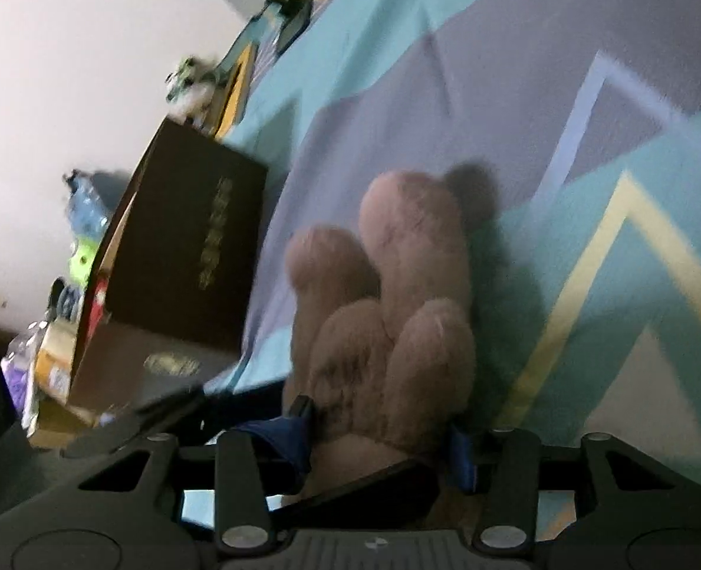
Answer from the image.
Distance of the box at [189, 247] from the lens in cm? 31.8 cm
